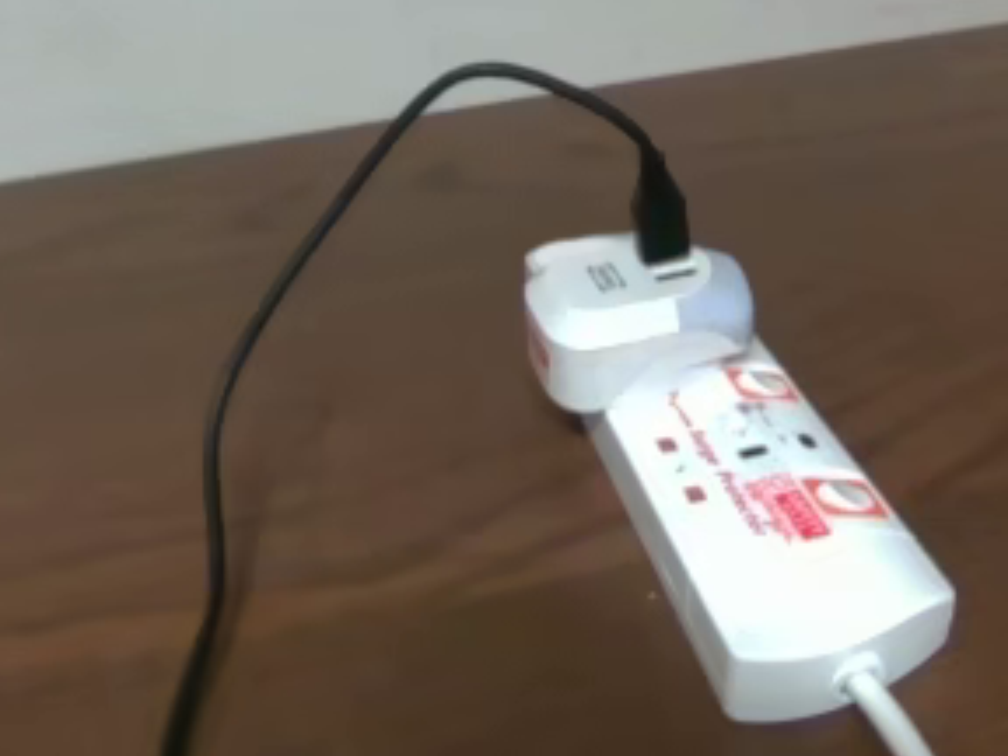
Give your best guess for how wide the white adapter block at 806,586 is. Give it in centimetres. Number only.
6.4
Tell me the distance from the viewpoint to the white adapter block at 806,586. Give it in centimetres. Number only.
28.3
